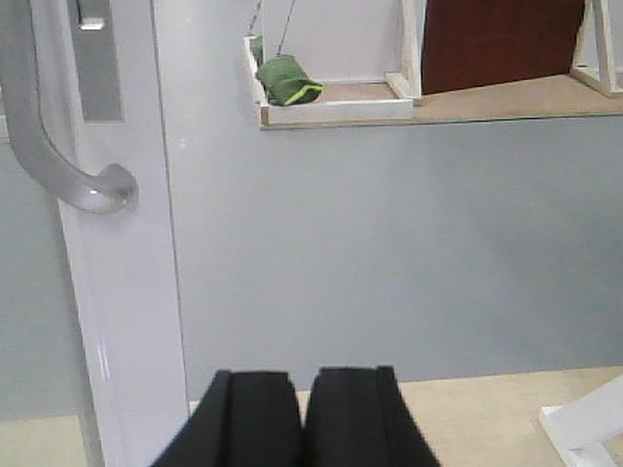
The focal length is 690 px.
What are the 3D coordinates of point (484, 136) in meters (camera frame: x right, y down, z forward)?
(0.669, -0.374, 2.679)

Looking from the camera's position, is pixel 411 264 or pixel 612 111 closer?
pixel 411 264

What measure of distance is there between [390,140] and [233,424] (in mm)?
2570

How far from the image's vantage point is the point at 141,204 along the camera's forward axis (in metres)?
0.503

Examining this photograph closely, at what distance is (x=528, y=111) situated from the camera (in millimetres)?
2881

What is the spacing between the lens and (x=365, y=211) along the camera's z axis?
2122 mm

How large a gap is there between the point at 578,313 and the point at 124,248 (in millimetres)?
1402

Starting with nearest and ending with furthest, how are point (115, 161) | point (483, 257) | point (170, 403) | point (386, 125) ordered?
point (115, 161) → point (170, 403) → point (483, 257) → point (386, 125)

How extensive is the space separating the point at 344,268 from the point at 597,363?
647mm

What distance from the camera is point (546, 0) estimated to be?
10.115 feet

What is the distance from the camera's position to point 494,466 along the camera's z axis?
1.234 metres

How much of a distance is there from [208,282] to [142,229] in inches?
49.28

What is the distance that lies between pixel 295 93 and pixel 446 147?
61.9cm

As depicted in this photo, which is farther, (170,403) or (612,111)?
(612,111)

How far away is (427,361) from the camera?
149.8 cm

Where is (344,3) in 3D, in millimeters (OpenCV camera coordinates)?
(143, -998, 3009)

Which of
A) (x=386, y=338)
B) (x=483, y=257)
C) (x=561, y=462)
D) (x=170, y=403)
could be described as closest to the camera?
(x=170, y=403)

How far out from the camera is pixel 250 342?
5.039 feet

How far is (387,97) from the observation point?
299.6 cm

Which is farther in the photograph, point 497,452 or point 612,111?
point 612,111

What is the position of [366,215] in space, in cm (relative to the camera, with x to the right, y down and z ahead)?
(16.9, -5.5, 209.4)

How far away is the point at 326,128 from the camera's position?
2.728 metres

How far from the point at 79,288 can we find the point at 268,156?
1.971 metres
